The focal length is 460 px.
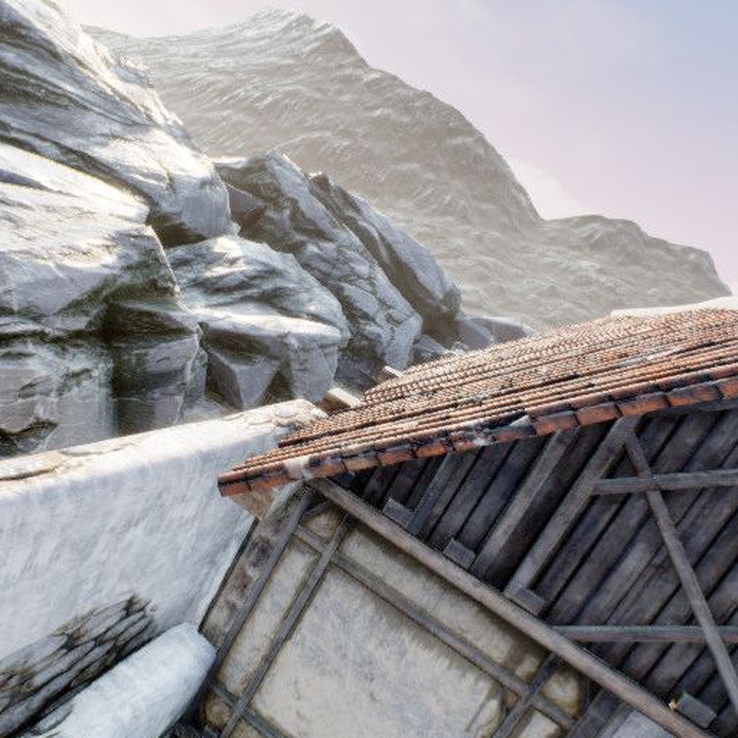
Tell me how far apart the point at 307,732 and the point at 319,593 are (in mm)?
1268

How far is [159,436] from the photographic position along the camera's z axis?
324 centimetres

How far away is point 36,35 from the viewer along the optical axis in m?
12.2

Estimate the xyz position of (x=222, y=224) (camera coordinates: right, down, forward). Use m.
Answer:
(-5.19, -5.14, 15.78)

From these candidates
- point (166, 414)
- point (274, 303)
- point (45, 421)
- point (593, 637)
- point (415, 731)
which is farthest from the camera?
point (274, 303)

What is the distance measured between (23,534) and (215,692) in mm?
2960

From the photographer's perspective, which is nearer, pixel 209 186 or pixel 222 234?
pixel 209 186

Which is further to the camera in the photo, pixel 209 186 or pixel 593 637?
pixel 209 186

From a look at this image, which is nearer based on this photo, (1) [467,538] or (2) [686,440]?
(2) [686,440]

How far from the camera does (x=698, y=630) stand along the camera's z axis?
304cm

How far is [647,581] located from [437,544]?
1.33 meters

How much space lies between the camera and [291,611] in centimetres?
404

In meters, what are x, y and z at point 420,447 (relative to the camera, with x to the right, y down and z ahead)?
(0.29, 0.44, 2.70)

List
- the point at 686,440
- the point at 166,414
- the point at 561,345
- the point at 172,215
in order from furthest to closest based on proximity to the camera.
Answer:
the point at 172,215, the point at 166,414, the point at 561,345, the point at 686,440

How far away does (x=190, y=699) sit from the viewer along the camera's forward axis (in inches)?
170

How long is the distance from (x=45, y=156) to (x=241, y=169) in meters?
12.1

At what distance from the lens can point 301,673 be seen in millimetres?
4110

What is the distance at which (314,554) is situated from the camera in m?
3.97

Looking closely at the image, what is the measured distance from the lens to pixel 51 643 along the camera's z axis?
9.68ft

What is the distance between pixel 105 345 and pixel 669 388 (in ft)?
21.6

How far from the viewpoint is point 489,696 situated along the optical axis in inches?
146

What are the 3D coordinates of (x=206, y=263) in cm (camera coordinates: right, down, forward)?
(-489, -321, 1348)

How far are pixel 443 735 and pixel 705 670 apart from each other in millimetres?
1974
